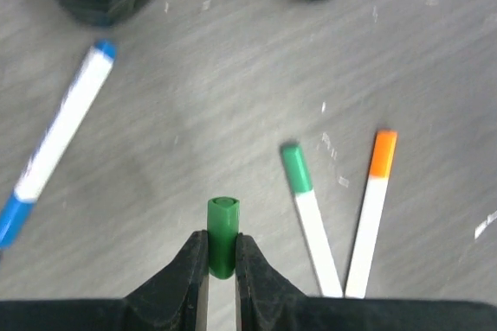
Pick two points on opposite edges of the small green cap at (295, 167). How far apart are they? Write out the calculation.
Physical size ≈ 3.1 cm
Edge pixels: (289, 144), (303, 192)
Apparent size = √((303 - 289)² + (192 - 144)²) = 50 px
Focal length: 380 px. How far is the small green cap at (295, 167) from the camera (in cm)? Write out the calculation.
Distance = focal length × physical size / apparent size = 380 × 3.1 / 50 = 23.6 cm
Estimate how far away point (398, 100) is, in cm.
24.2
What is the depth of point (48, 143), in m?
0.194
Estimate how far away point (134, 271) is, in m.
0.230
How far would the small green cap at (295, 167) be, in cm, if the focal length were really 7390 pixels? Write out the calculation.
Distance = focal length × physical size / apparent size = 7390 × 3.1 / 50 = 458.2 cm
